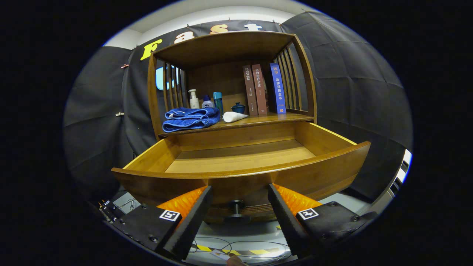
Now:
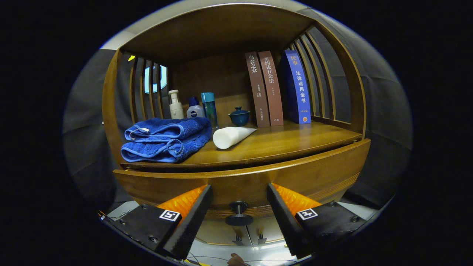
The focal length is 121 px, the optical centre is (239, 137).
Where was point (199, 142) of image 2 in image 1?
[215, 120]
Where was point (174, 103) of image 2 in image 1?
[193, 99]
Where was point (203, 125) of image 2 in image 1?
[216, 111]
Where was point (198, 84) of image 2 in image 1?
[208, 85]
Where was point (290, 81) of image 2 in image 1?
[272, 85]
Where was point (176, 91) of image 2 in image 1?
[194, 90]
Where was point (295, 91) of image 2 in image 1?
[275, 92]
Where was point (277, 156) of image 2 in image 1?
[254, 123]
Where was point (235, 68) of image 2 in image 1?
[236, 74]
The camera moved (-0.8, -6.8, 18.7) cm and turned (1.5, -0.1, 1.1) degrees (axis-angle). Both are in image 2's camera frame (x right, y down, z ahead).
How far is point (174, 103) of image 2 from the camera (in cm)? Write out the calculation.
Same point in image 1: (193, 99)
Lens distortion: too large to triangulate
Depth: about 35.0 cm
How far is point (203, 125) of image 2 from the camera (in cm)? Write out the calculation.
Same point in image 1: (216, 111)
Lens distortion: too large to triangulate
Depth: about 26.9 cm
